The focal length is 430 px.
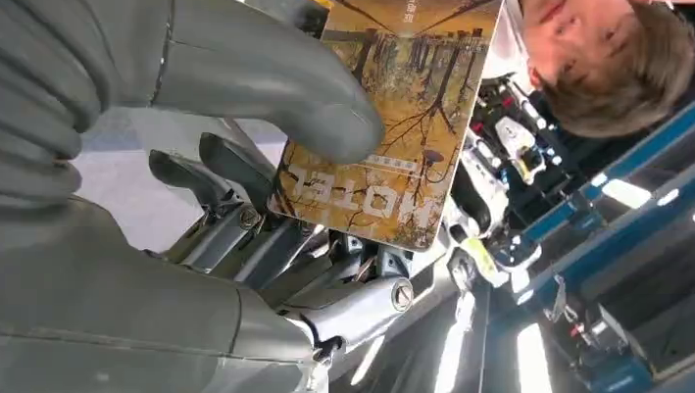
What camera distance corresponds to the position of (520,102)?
4090mm

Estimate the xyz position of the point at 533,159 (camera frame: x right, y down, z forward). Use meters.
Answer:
(1.820, -0.365, 4.029)

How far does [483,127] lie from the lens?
13.625ft

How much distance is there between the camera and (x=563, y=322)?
6.493 ft

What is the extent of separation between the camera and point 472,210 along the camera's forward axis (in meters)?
1.886

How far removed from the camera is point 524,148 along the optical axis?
391.7 centimetres

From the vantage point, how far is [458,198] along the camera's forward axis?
6.289 ft

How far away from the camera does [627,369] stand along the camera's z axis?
176.5 cm

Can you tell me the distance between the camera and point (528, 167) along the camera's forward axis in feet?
12.871

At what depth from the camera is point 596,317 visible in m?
1.848
